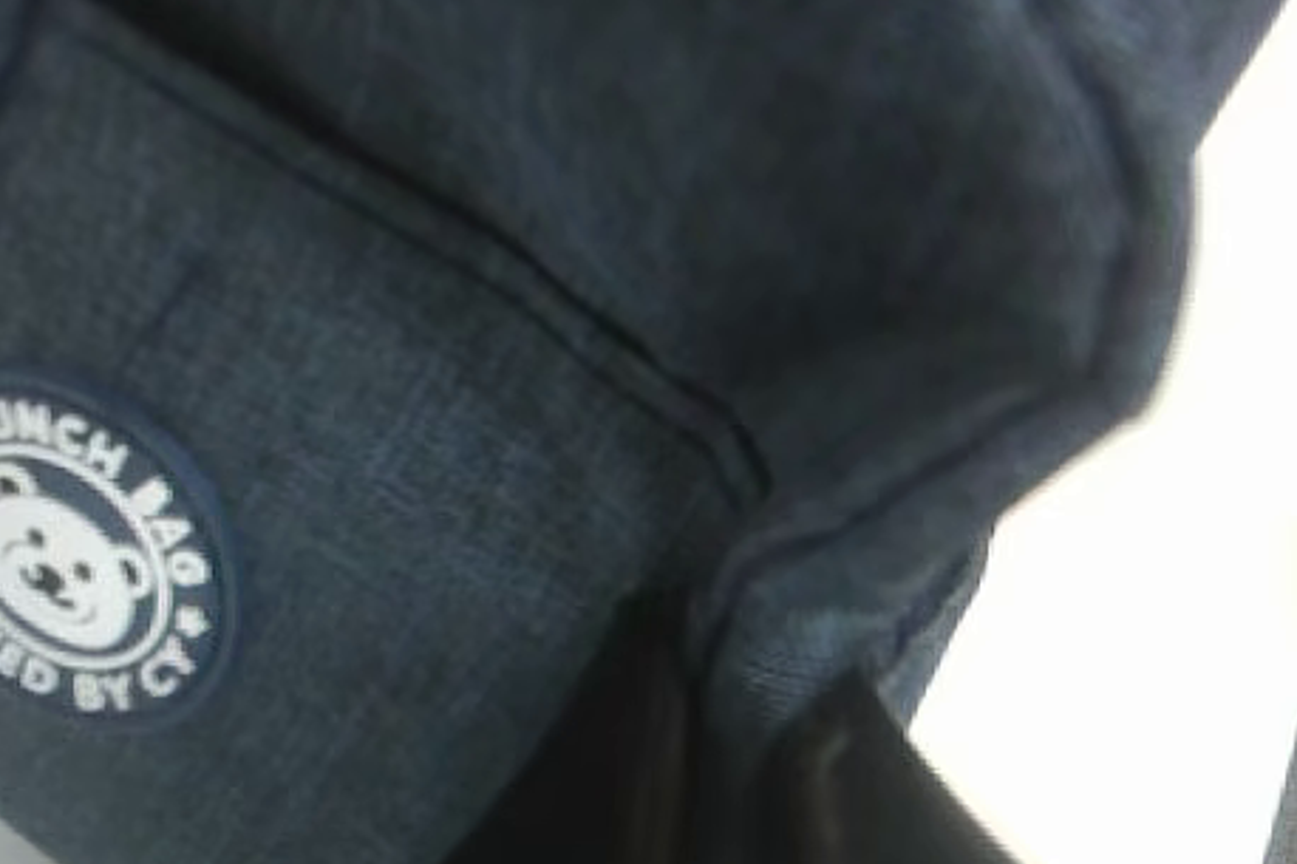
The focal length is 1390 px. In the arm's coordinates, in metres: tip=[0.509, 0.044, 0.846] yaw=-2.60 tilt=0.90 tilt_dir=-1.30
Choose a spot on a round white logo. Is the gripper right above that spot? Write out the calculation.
Round white logo: pixel (60, 553)
Spot straight below the gripper: (723, 700)
Error right in the picture ≈ -0.058 m
Error up in the picture ≈ 0.015 m
Picture right, in the arm's axes = (cos(yaw), sin(yaw)) = (cos(-2.60), sin(-2.60)) = (-0.857, -0.516)
Picture up, in the arm's axes = (-sin(yaw), cos(yaw)) = (0.516, -0.857)
Move = error right × picture right + error up × picture up = -0.058 × (-0.857, -0.516) + 0.015 × (0.516, -0.857) = (0.057, 0.017) m
New position = tip + move = (0.509, 0.044) + (0.057, 0.017) = (0.566, 0.061) m
Distance to move = √(0.057² + 0.017²) = 0.059 m
Lined up (within 0.02 m)? 0.059 ≥ 0.02, so no
